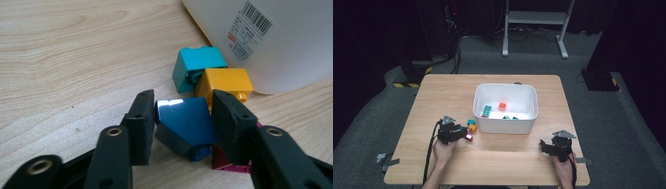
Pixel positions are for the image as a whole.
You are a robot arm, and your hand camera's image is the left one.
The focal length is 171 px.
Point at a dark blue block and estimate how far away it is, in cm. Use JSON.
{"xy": [184, 127], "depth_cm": 8.5}
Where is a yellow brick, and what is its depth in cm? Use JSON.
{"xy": [225, 83], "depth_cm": 11.6}
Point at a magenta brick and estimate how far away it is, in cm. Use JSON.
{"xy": [221, 161], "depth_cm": 10.4}
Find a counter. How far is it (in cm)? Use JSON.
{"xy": [71, 59], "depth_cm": 14.4}
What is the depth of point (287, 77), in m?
0.119
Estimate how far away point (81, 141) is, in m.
0.113
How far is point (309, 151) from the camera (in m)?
0.135
